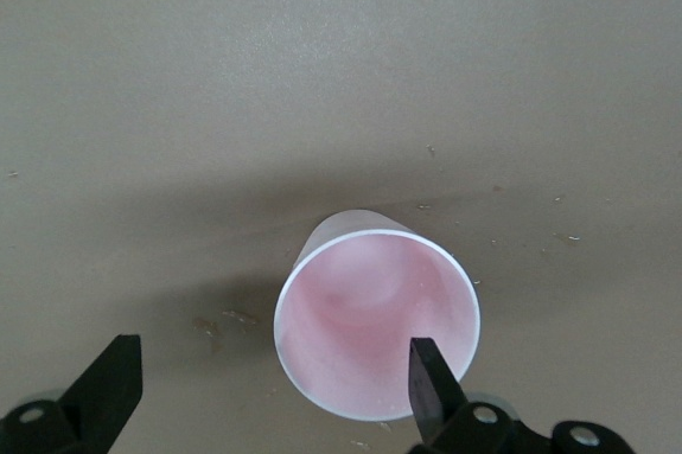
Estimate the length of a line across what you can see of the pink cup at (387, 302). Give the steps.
Real span ≈ 8.7 cm
Edge pixels: (330, 410), (423, 238)
Span in pixels = √((423 - 330)² + (410 - 238)²) = 196 px
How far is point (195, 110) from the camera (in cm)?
23.9
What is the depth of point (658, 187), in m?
0.248
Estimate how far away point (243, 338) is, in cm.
25.6
